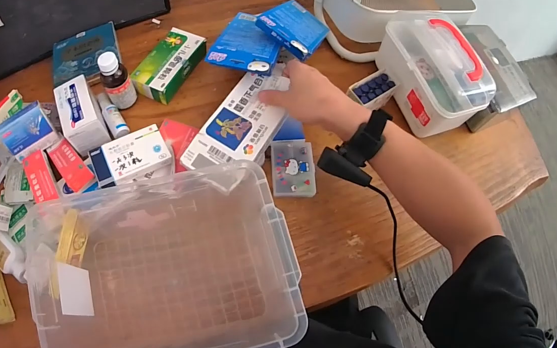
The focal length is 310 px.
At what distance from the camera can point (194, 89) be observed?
0.522 metres

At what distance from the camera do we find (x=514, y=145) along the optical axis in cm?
60.9

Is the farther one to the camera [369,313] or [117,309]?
[369,313]

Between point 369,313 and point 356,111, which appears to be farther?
point 369,313

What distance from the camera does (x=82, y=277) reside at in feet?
1.074

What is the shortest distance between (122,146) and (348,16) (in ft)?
1.605

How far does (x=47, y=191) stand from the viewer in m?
0.364

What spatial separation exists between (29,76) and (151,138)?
38.5cm

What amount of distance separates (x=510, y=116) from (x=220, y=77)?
76.2 cm

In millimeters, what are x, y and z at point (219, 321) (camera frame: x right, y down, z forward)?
(-74, 205, 388)

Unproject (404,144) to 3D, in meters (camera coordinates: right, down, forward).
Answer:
(0.149, -0.031, 0.343)

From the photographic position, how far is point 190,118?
0.490 meters

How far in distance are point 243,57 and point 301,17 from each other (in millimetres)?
189

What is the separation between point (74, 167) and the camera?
378 millimetres

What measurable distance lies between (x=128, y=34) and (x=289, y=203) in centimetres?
48.3

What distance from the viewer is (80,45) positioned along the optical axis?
48.7 centimetres

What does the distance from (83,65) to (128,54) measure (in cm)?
9.7

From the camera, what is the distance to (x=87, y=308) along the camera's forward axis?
316 mm

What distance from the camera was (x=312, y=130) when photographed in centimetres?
51.9

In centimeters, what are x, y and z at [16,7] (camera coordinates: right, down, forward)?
(-49.4, -31.0, 36.7)
